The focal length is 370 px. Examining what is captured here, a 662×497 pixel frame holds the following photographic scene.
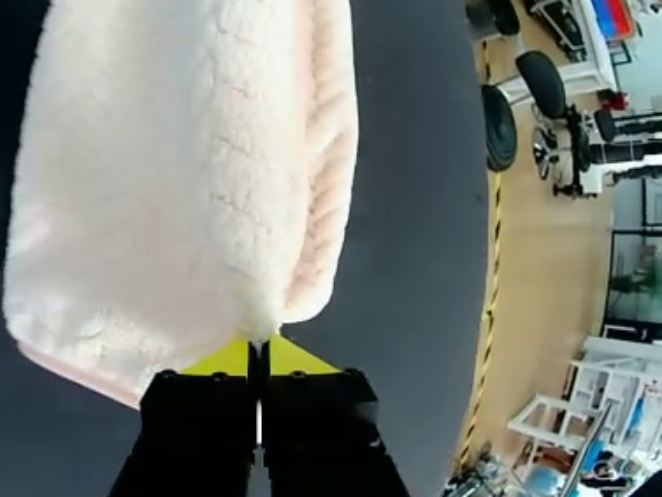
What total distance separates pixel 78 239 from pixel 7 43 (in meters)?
0.143

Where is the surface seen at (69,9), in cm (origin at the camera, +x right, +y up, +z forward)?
(-13.9, 13.1, 13.3)

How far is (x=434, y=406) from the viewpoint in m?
0.381

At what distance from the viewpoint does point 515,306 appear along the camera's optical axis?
2.023m

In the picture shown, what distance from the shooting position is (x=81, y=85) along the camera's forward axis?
13.9cm

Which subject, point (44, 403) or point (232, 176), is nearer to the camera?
point (232, 176)

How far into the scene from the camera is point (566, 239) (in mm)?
2537

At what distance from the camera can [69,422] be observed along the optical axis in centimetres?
17.4

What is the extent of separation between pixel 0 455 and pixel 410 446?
0.384 m

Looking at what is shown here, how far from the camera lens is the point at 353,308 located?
0.294 m

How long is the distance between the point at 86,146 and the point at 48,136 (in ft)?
0.088

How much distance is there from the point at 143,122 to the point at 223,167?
0.055 metres

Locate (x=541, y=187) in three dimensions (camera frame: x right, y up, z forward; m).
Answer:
(1.440, 0.364, 2.182)

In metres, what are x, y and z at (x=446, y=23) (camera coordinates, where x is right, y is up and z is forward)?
(0.145, 0.249, 0.354)

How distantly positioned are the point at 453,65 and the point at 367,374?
0.328 meters

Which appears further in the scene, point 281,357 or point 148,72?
point 148,72

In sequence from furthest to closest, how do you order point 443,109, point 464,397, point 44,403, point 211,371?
point 464,397 → point 443,109 → point 44,403 → point 211,371

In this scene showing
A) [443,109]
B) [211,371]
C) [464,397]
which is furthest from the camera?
[464,397]

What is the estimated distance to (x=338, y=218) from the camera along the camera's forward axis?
0.253m

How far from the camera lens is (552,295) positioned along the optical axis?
95.11 inches

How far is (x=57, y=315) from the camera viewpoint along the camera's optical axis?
0.450 feet

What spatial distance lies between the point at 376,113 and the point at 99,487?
0.366 m
